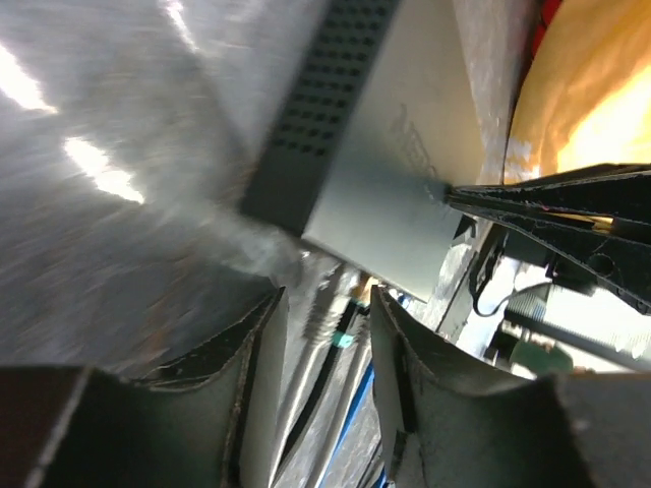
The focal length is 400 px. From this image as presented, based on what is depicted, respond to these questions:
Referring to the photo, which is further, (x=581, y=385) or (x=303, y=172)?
(x=303, y=172)

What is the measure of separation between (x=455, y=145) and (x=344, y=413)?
0.159 m

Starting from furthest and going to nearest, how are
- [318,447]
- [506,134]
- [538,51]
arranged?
[506,134], [538,51], [318,447]

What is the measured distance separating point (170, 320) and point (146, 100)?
0.059m

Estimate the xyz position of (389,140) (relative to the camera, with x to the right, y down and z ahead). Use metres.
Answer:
(0.019, -0.035, 0.132)

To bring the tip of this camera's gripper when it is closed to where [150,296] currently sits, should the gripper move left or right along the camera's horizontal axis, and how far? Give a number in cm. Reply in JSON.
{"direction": "left", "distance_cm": 4.5}

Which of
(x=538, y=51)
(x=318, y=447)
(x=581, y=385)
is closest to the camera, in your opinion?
(x=581, y=385)

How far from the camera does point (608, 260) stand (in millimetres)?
147

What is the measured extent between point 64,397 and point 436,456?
52 millimetres

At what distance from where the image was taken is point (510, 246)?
510mm

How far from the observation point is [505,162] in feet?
1.420

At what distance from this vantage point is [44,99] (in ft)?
0.231

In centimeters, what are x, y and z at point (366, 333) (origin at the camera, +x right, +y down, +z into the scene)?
(1.8, 4.5, 20.2)

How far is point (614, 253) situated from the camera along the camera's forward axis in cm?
14.5

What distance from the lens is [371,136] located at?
0.121m

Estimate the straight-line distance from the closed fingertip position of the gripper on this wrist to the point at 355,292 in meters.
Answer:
0.025

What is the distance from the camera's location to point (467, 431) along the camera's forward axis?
0.165ft

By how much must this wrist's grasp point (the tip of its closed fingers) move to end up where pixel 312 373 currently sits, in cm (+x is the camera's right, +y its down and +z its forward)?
(-0.7, 4.0, 3.3)

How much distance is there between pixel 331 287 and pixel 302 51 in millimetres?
85

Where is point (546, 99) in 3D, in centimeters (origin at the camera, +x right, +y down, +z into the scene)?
(18.6, -12.6, 34.0)

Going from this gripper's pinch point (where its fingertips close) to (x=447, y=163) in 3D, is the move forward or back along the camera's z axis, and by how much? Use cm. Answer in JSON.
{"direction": "forward", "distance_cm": 4.0}

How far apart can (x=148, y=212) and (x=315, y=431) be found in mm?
175

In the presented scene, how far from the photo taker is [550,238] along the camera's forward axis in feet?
0.545

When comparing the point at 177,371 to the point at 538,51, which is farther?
the point at 538,51

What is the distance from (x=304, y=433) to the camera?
18.8 cm

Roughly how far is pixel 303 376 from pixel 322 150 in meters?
0.107

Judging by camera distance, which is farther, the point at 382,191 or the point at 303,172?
the point at 382,191
